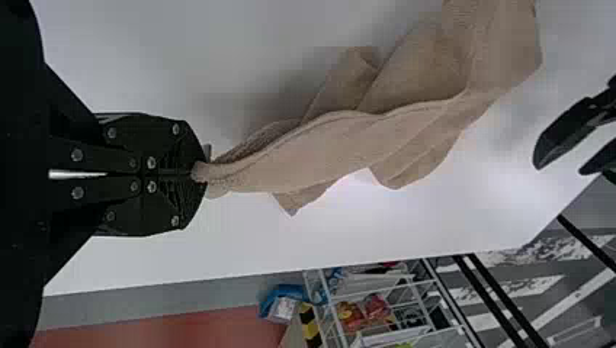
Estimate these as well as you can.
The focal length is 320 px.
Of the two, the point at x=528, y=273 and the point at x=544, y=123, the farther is the point at x=528, y=273.
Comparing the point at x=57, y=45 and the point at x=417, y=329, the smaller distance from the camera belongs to the point at x=57, y=45.
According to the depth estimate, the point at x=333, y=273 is 184 centimeters from the camera.
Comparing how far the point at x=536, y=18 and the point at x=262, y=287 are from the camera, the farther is the point at x=262, y=287.
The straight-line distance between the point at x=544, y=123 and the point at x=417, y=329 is 191 centimeters.
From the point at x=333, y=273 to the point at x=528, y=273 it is 284 centimeters.
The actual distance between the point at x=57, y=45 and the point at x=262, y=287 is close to 204 centimeters.
